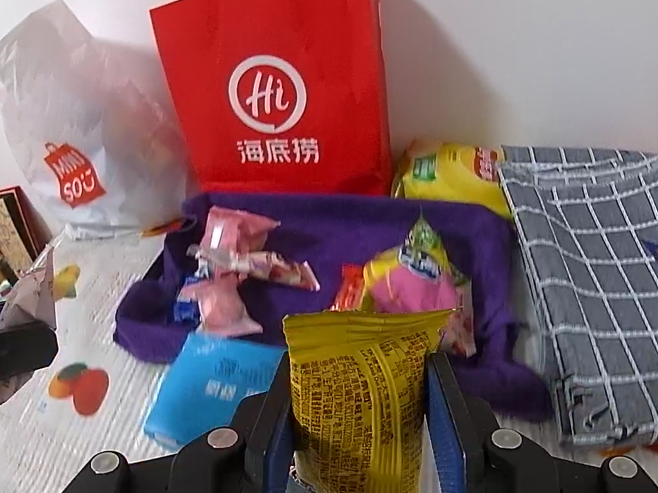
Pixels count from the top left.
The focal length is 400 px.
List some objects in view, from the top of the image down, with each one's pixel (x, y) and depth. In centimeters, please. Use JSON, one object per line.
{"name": "yellow plastic package", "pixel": [452, 172], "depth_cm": 43.1}
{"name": "red paper bag", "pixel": [79, 184], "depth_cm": 40.4}
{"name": "purple cloth basket", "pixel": [329, 232], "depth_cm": 42.7}
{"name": "colorful candy bag", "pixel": [419, 275], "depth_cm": 25.9}
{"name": "blue packet", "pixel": [184, 310], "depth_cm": 34.1}
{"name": "blue packet", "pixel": [201, 392], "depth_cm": 23.1}

